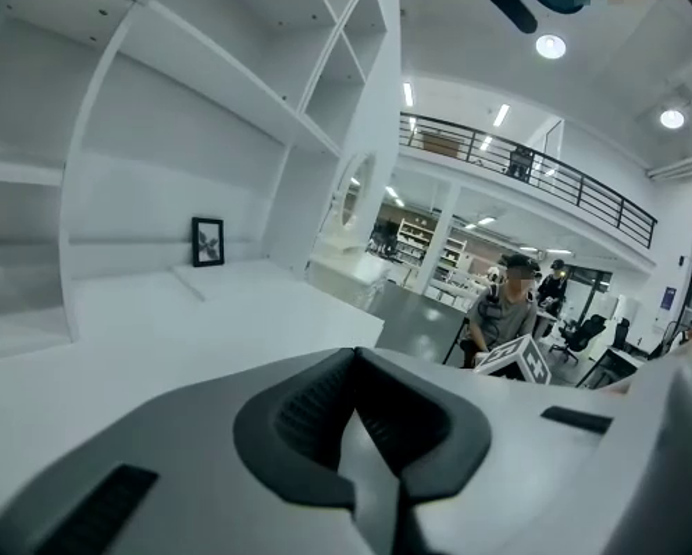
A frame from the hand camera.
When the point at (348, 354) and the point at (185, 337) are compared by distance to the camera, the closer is the point at (348, 354).
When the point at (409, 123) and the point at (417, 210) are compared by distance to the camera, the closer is the point at (409, 123).
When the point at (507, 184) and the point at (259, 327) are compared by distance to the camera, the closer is the point at (259, 327).
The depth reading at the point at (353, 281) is 1.21 metres.
